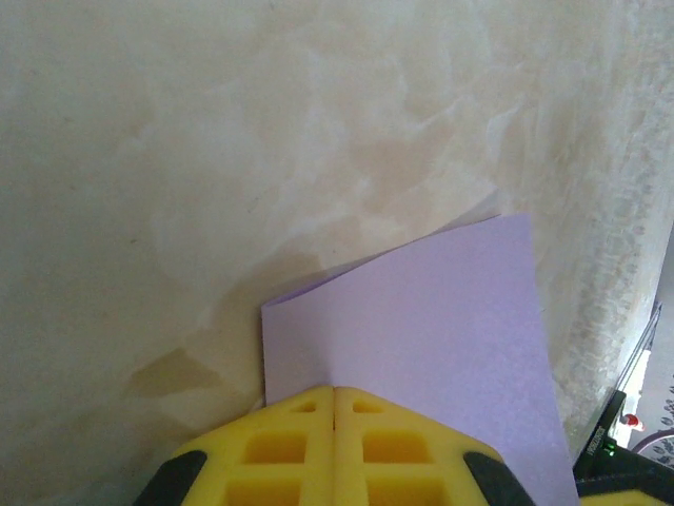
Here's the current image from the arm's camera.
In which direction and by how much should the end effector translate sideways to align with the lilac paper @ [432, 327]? 1.1 inches right
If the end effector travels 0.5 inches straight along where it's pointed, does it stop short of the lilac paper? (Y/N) Y
